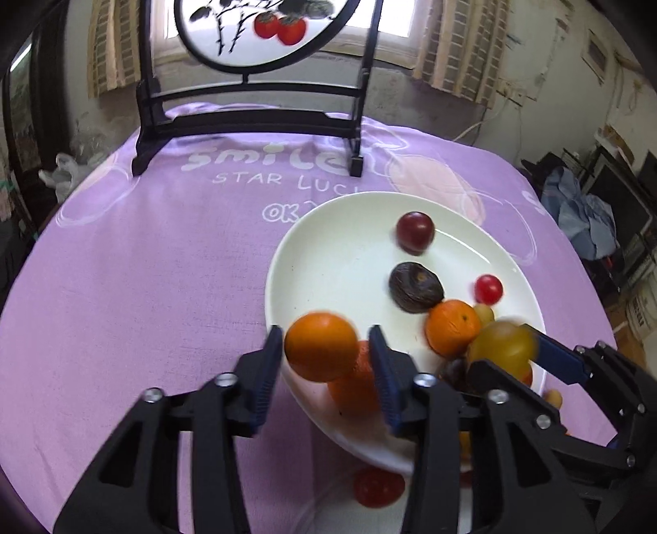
estimated width of the orange fruit at (320, 345):
0.033 m
real distance the red tomato at (489, 291) to the white plate at (334, 262):
0.148 m
depth to the purple cloth:
0.179 m
